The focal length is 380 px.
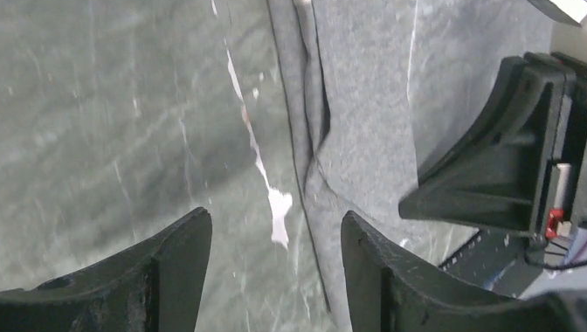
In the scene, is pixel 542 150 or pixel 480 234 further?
pixel 480 234

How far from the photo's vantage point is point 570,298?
3.4 cm

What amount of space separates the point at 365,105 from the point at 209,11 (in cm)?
11.0

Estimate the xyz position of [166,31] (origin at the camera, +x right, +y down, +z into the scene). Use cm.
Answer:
(-5.5, -5.8, 16.3)

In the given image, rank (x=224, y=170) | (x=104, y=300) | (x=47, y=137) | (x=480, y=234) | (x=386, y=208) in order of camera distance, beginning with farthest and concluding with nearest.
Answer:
(x=480, y=234) > (x=386, y=208) > (x=224, y=170) > (x=47, y=137) > (x=104, y=300)

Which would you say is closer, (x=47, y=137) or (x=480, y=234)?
(x=47, y=137)

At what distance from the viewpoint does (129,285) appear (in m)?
0.075

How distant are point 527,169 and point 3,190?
258 mm

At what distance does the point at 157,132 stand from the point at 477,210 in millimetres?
197

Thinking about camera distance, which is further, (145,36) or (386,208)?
(386,208)

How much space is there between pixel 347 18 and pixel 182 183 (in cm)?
12.8

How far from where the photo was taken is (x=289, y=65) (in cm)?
20.1

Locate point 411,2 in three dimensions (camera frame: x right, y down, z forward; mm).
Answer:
(77, -106, 246)

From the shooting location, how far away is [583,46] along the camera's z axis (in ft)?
0.646

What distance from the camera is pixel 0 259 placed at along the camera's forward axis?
143 millimetres

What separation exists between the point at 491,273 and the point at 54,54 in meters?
0.408

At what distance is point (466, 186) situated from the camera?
0.236 m

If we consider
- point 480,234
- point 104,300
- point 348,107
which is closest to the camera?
point 104,300

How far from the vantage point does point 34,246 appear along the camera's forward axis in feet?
0.488

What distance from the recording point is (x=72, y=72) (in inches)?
5.74

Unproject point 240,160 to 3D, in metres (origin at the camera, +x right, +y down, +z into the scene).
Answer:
(-0.027, -0.003, 0.196)

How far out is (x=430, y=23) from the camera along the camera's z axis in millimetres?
260

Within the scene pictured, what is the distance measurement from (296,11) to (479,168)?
0.141 m
